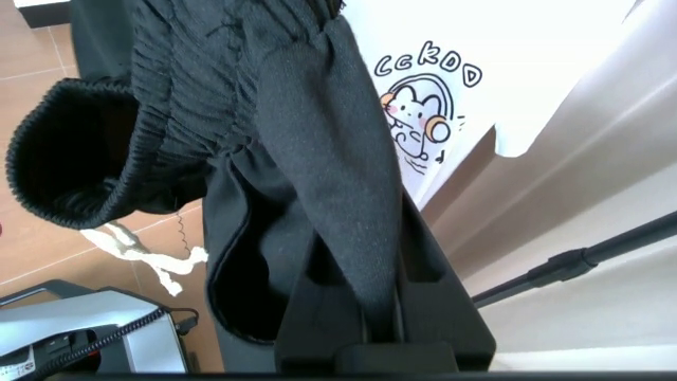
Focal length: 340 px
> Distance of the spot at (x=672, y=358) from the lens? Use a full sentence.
Relative to the camera, the spot at (x=672, y=358) sits at a depth of 56.0 cm.
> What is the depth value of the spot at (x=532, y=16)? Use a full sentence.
The depth of the spot at (x=532, y=16) is 43.8 cm.
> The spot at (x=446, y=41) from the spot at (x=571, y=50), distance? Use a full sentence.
A string stretched from the spot at (x=446, y=41) to the spot at (x=571, y=50) would measure 16.9 cm.
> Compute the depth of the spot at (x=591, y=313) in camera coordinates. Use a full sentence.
The depth of the spot at (x=591, y=313) is 67.8 cm.
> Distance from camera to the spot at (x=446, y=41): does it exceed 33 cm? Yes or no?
yes
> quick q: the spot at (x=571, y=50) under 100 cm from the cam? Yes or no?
yes
